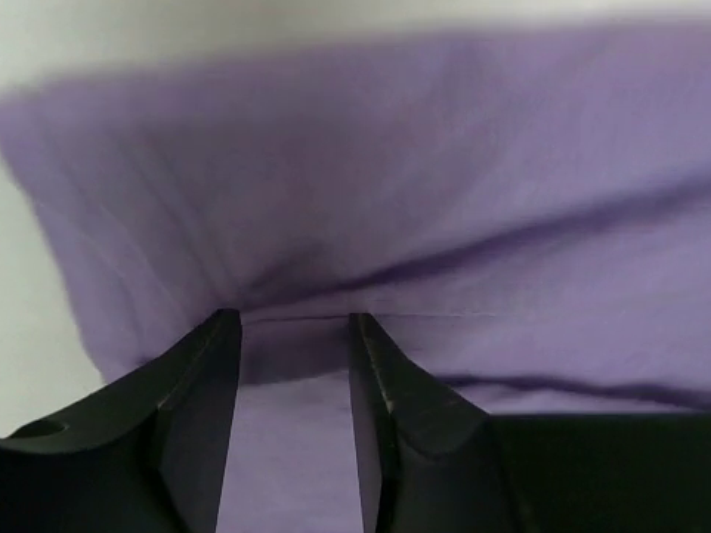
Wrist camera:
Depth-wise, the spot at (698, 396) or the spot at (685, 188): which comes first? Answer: the spot at (685, 188)
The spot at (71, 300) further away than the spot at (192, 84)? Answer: yes
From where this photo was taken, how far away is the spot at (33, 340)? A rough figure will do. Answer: 18 cm
